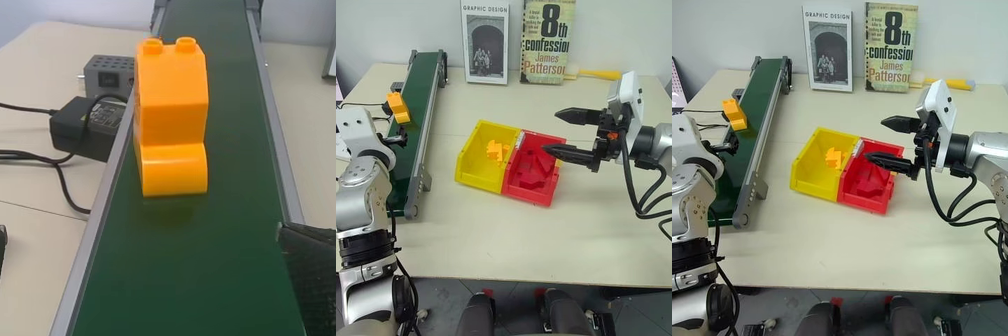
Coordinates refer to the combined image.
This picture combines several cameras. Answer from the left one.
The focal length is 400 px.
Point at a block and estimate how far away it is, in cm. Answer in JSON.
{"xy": [171, 116], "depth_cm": 19.6}
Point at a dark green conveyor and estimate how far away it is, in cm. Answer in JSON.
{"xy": [202, 291], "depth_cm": 16.1}
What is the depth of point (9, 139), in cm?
39.2
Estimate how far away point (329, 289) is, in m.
0.078
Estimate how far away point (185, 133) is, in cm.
20.2
